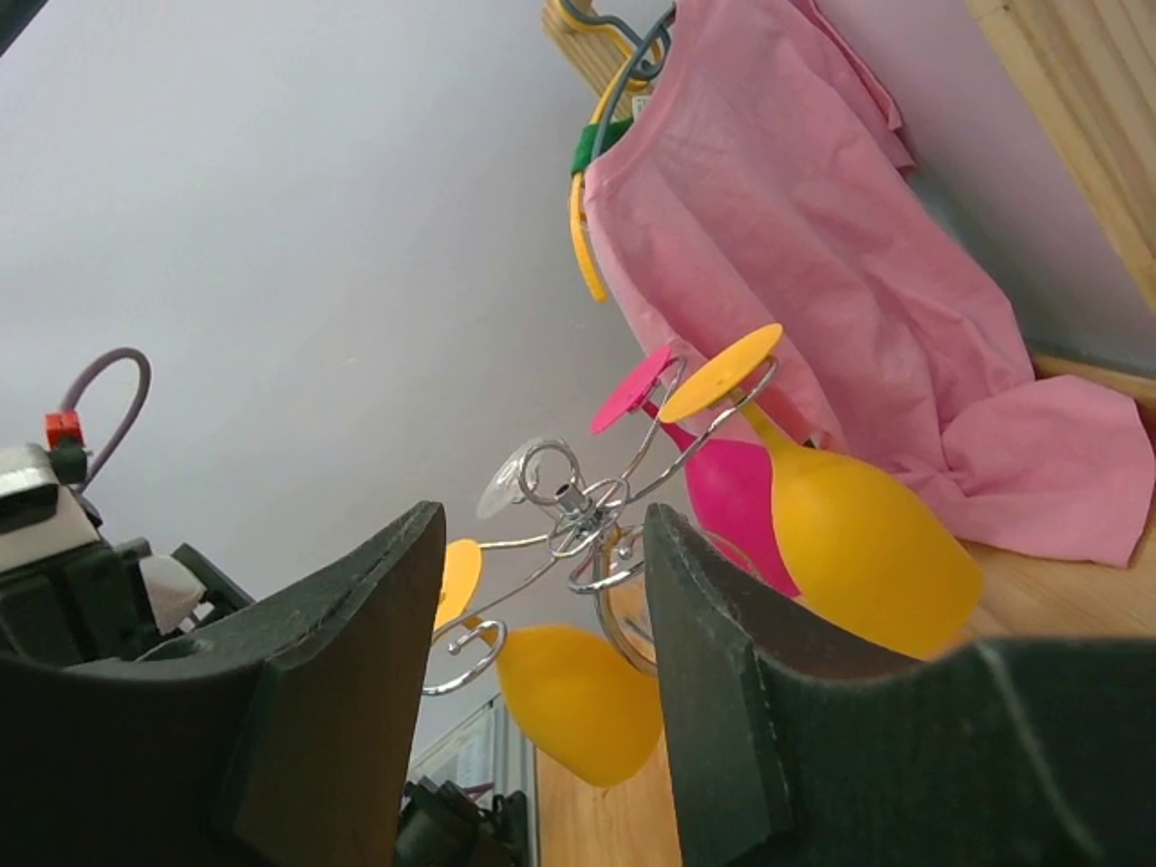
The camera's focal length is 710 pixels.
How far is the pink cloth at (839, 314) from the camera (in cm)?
56.6
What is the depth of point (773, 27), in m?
0.631
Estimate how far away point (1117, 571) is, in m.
0.492
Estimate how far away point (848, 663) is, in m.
0.068
